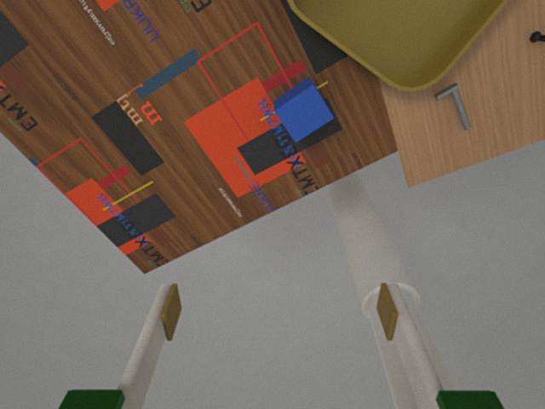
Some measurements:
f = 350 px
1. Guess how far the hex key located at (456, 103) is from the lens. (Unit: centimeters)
39.1
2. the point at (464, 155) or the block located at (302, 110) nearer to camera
block located at (302, 110)
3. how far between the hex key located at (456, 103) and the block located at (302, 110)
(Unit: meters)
0.181
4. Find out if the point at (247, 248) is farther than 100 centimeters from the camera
yep
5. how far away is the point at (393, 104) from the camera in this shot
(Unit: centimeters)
39.9
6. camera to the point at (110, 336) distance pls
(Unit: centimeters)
200.9
